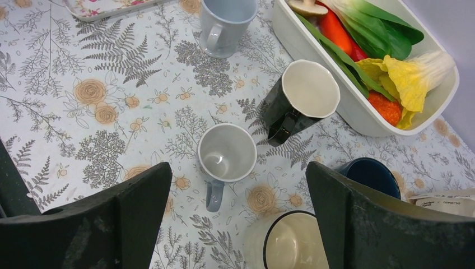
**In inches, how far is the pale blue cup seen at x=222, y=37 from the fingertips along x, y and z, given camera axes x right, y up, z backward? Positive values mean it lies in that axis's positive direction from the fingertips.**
(-1.0, 6.6, -8.3)

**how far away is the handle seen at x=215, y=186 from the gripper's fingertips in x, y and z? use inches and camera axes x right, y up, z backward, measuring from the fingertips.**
(-1.1, -1.5, -5.0)

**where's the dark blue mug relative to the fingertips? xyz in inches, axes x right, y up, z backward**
(7.1, -1.2, -7.8)

